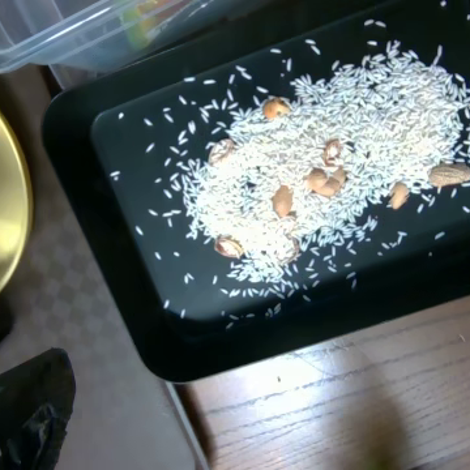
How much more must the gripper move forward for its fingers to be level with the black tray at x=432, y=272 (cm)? around 17.8 cm
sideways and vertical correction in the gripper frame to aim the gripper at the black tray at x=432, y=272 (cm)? 10.4 cm to the right / 7.2 cm down
